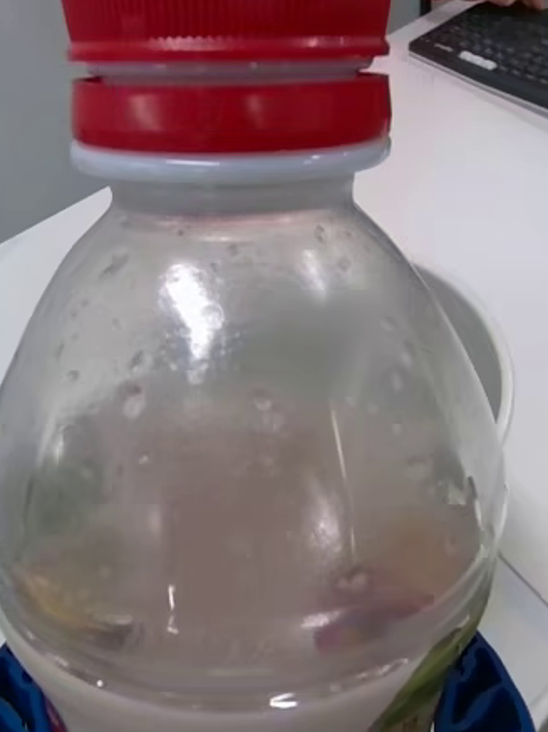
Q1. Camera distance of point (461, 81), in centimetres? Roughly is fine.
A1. 90 centimetres.

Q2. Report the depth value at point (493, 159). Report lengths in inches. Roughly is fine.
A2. 31 inches.

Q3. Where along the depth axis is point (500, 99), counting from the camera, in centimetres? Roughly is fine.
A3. 86 centimetres.

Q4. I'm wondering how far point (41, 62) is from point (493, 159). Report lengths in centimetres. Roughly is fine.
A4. 111 centimetres.

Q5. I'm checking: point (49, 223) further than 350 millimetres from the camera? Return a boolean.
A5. True

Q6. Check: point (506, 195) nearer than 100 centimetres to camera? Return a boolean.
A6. True

